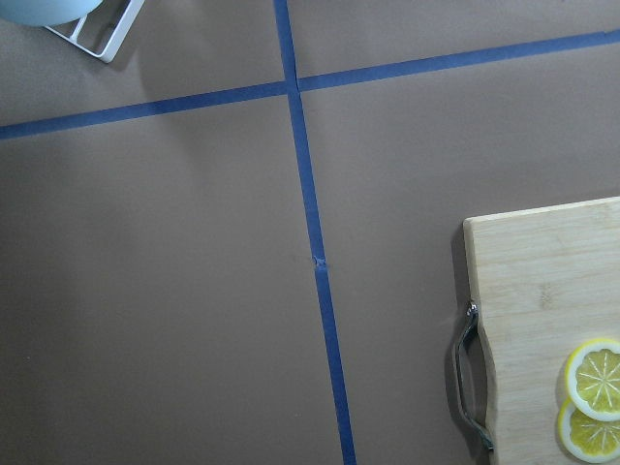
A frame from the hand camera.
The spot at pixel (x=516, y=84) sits 0.331 metres from the camera.
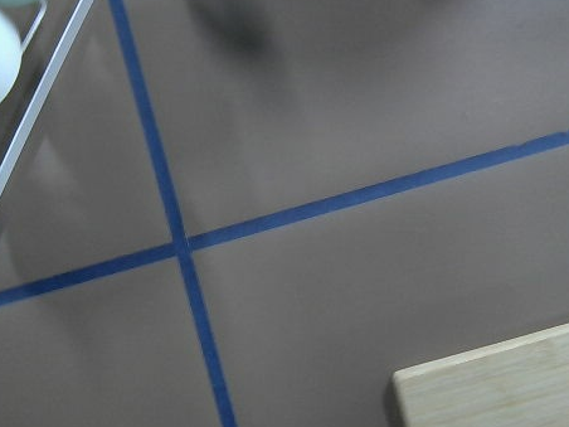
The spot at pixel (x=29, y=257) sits 0.386 metres from the camera.
